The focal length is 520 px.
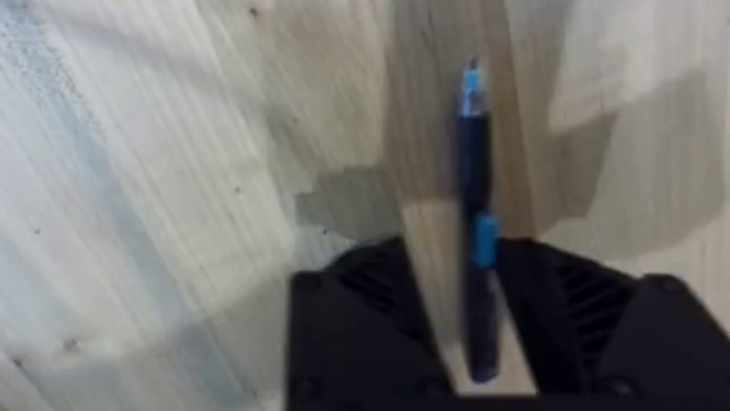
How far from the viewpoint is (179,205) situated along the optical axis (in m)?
0.190

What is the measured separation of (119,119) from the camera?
0.172m

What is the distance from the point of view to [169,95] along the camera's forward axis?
0.558 feet

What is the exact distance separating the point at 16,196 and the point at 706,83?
0.246 meters

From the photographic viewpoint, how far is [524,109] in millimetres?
185

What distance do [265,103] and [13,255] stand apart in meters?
0.116

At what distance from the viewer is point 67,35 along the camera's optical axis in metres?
0.158

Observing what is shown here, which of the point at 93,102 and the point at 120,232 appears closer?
the point at 93,102

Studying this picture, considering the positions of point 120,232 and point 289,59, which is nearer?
point 289,59

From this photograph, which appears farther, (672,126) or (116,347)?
(116,347)

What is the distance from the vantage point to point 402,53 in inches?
6.76

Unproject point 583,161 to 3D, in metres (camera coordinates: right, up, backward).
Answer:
(0.080, 0.016, -0.198)

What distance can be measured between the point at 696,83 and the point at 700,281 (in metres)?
0.091

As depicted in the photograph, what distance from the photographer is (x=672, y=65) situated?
0.600 feet

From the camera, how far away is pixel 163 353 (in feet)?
0.733

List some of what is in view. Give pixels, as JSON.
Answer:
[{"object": "pen", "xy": [474, 222]}]

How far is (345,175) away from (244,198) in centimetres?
3.9

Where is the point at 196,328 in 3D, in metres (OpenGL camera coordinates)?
(-0.072, -0.053, -0.219)
